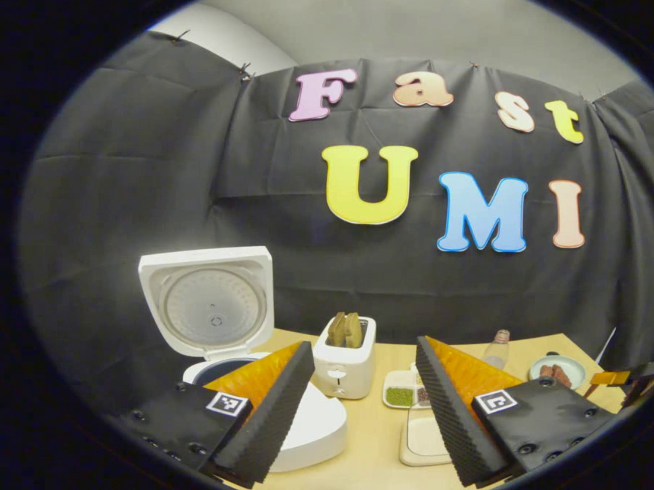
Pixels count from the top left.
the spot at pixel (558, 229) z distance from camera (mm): 569
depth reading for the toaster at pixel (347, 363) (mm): 464
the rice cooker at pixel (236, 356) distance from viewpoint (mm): 457
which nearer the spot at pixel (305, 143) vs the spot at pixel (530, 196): spot at pixel (530, 196)
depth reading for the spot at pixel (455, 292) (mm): 748
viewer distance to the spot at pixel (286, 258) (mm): 932
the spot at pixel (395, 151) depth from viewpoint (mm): 771
